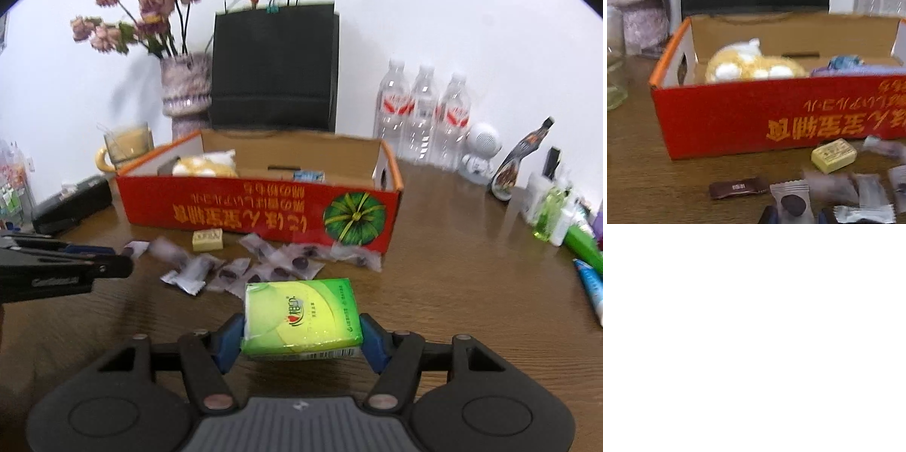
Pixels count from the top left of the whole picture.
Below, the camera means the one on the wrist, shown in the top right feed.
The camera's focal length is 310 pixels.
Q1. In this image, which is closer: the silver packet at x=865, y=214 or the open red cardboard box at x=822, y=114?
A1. The silver packet is the nearer one.

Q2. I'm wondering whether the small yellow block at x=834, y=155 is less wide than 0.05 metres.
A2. Yes

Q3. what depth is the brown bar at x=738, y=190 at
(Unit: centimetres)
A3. Roughly 22.1 centimetres.

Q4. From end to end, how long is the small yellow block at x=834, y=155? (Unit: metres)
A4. Best guess, 0.038 metres.

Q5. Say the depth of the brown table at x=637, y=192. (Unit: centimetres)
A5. The depth is 21.5 centimetres.

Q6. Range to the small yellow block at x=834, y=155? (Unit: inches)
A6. I'd say 9.7 inches.

